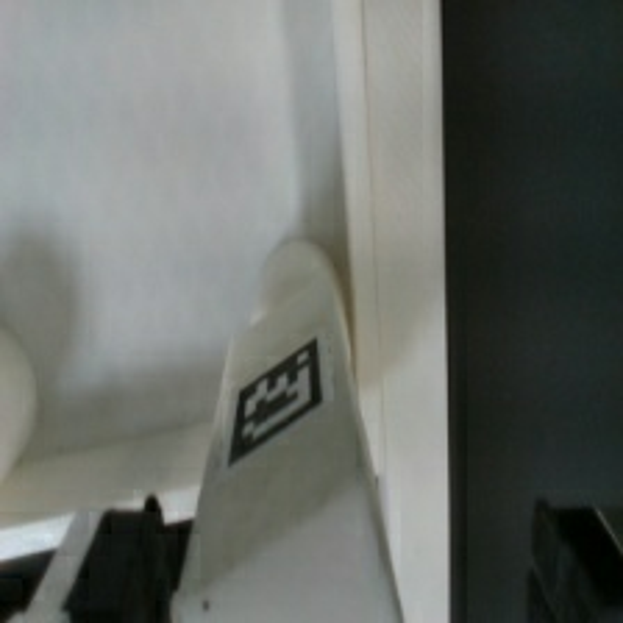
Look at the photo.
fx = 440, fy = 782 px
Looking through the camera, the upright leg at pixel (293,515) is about 6.5 cm away.
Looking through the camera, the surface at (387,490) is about 14.3 cm away.
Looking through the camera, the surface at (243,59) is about 13.9 cm away.
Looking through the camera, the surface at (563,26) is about 14.5 cm away.
